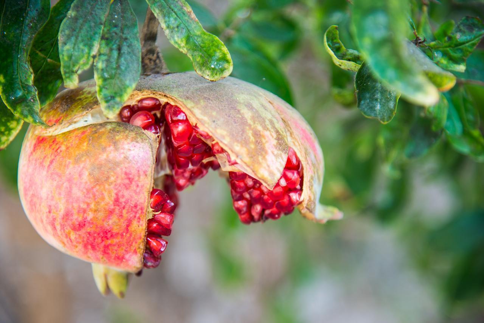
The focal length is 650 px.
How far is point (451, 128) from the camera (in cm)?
26.1
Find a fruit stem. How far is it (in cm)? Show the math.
Pixel: (151, 47)
Endpoints: (148, 6), (154, 73)
Size in the image = √((154 − 148)² + (73 − 6)²) = 67 px
True size ≈ 2.5 cm
Distance = focal length × true size / size in the image = 650 × 2.5 / 67 = 24.3 cm
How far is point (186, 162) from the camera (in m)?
0.241
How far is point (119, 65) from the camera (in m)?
0.208
